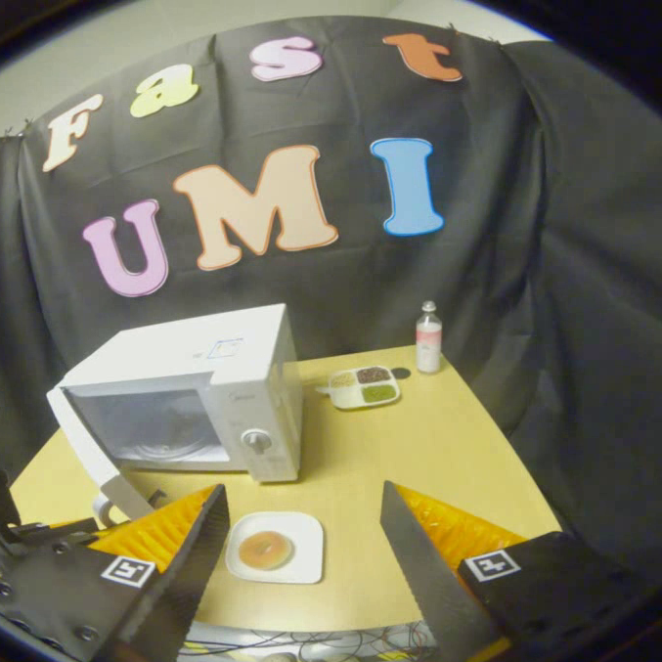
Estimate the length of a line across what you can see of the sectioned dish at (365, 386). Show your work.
True size: about 16.4 cm
Opposite edges: (327, 393), (397, 383)
Size in pixels = sqrt((397 - 327)^2 + (393 - 383)^2) = 71 px
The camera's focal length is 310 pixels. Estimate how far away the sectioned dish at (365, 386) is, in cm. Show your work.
Depth = focal length * true size / size in pixels = 310 * 16.4 / 71 = 71.6 cm
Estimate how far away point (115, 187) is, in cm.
59.1
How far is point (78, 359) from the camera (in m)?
0.877
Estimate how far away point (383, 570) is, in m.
0.316
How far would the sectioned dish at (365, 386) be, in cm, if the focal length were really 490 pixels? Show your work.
Depth = focal length * true size / size in pixels = 490 * 16.4 / 71 = 113.2 cm
